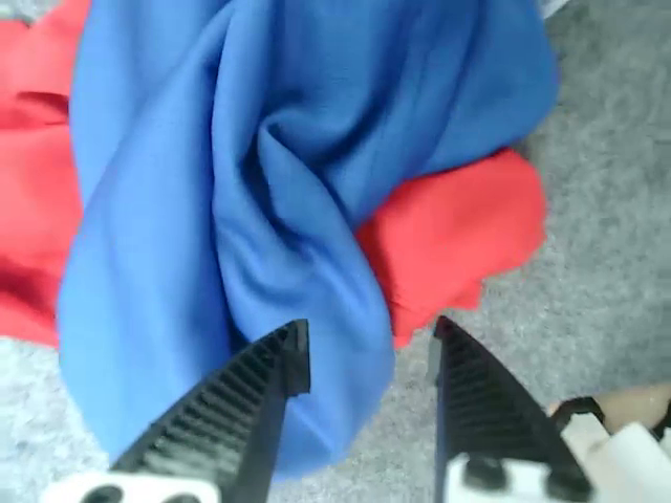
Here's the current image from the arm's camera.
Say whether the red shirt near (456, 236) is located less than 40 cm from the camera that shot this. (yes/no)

Yes

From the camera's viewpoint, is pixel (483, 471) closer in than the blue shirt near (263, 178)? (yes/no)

Yes

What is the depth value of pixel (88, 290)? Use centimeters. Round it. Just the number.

14

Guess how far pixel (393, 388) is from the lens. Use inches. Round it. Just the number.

9

